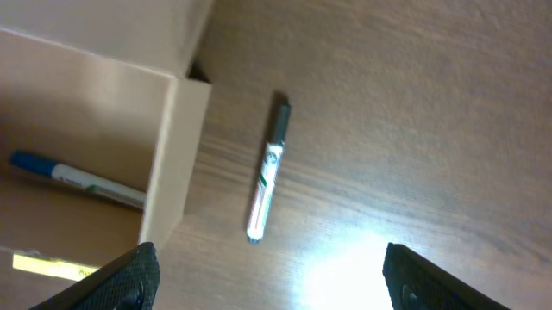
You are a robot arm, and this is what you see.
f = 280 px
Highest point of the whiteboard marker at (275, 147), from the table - 0.016 m.
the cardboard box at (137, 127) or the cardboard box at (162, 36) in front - The cardboard box at (162, 36).
